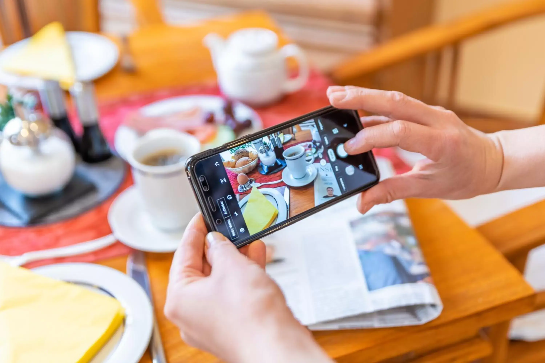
need width of the white teapot at x=255, y=66
(a) 26.4 cm (b) 46.4 cm (c) 15.1 cm (d) 8.6 cm
c
distance camera the folded newspaper at x=355, y=266
(a) 172.1 cm (b) 78.6 cm
b
Which of the white teapot at x=255, y=66 and the white coffee cup at x=165, y=178 is the camera farther from?
(a) the white teapot (b) the white coffee cup
a
Give me the longest visible dimension of the white plate at x=182, y=104.
(a) 18.8 cm (b) 35.7 cm
a
